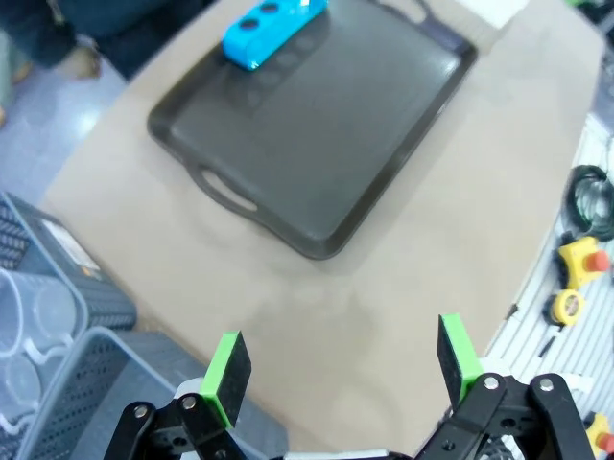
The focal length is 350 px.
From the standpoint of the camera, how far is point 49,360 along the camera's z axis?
1.151 ft

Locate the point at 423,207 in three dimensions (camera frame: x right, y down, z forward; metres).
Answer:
(0.137, -0.033, 0.402)

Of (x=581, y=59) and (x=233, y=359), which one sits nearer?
(x=233, y=359)

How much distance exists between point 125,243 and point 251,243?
0.161 meters

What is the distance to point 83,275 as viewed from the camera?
30.7cm

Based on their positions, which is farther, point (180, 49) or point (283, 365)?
point (180, 49)

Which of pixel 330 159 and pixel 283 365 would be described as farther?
pixel 330 159

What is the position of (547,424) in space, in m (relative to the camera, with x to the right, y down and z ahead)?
(0.067, 0.053, 0.071)

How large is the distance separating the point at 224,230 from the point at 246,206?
37 mm

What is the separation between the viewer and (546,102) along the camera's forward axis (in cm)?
43.5

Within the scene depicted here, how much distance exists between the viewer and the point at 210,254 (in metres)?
0.388

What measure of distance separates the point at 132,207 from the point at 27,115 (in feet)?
5.878

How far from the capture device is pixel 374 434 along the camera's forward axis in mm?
358

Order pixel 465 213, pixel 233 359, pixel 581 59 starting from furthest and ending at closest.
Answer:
pixel 581 59 → pixel 465 213 → pixel 233 359

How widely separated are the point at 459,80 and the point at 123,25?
53.8 centimetres

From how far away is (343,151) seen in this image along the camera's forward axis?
15.98 inches

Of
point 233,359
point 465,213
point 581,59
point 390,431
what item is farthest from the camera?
point 581,59

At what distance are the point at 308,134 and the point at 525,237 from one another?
313mm

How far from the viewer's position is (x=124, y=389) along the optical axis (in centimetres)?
35.3

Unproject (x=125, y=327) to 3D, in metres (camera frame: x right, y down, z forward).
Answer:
(-0.208, 0.104, 0.347)

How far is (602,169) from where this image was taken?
56.5 centimetres

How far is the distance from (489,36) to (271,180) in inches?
16.96

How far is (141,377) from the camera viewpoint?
1.173 ft
